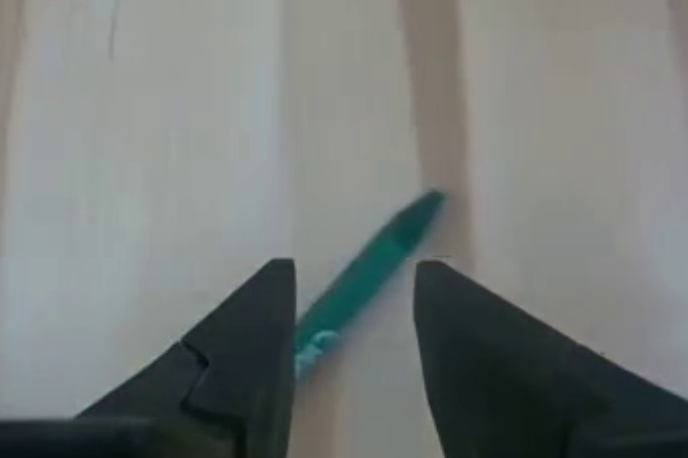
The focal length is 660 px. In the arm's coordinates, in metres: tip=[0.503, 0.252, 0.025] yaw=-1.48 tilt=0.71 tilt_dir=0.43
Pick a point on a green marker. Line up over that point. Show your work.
Green marker: pixel (325, 321)
Going straight down, the gripper lands at: (383, 303)
Offset right in the image ~ -0.012 m
Offset up in the image ~ -0.004 m
Image right, in the arm's axes = (cos(yaw), sin(yaw)) = (cos(-1.48), sin(-1.48)) = (0.091, -0.996)
Image up, in the arm's axes = (-sin(yaw), cos(yaw)) = (0.996, 0.091)
Move = offset right * image right + offset up * image up = -0.012 * (0.091, -0.996) + (-0.004) * (0.996, 0.091) = (-0.005, 0.012) m
Goal = tip + move = (0.503, 0.252) + (-0.005, 0.012) = (0.498, 0.264) m
Distance to move = sqrt((-0.005)**2 + 0.012**2) = 0.013 m
Lined up before the move (within 0.02 m)? 0.013 < 0.02, so yes
